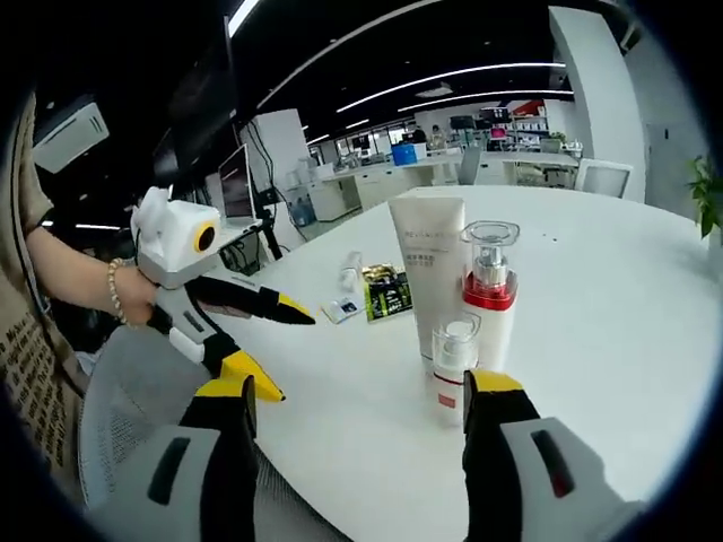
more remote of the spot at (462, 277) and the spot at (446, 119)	the spot at (446, 119)
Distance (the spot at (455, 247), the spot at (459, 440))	16.8 centimeters
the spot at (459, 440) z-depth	15.7 centimeters
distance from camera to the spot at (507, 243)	11.9 centimeters
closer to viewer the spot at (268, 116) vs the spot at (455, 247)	the spot at (455, 247)
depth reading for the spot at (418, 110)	461.6 centimeters
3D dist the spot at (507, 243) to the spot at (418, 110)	605.3 centimeters
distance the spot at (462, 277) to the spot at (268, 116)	484.0 centimeters
